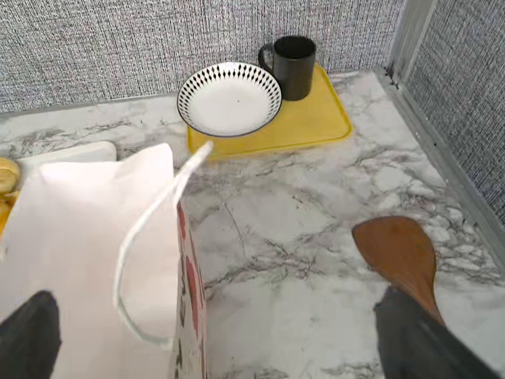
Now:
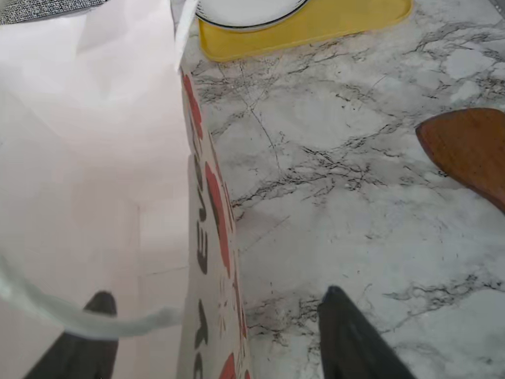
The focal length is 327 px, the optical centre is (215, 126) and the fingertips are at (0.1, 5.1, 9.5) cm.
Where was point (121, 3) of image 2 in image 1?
[142, 155]
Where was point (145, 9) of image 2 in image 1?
[158, 161]
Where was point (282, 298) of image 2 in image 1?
[241, 370]
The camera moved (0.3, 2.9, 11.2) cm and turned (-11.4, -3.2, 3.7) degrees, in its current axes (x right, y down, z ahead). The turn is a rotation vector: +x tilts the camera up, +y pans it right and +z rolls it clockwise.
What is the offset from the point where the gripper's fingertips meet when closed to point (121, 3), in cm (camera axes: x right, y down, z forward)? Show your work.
In image 1: (142, 155)
Lens distortion: small, but non-square pixels can throw off triangulation
Estimated depth ≈ 15.8 cm
Right of the camera ≈ -4.5 cm
Down from the camera ≈ -5.5 cm
From the fingertips = (right, down, depth) - fingertips = (-4.5, -5.5, 15.8) - (0.1, 5.1, 9.5) = (-4.6, -10.6, 6.3) cm
Would the fingertips close on that exact spot? no
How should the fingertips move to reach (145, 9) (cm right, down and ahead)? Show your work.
In image 1: (158, 161)
Lens distortion: small, but non-square pixels can throw off triangulation
Estimated depth ≈ 15.9 cm
Right of the camera ≈ -3.4 cm
Down from the camera ≈ -5.3 cm
From the fingertips = (right, down, depth) - fingertips = (-3.4, -5.3, 15.9) - (0.1, 5.1, 9.5) = (-3.5, -10.4, 6.4) cm
Would the fingertips close on that exact spot? no
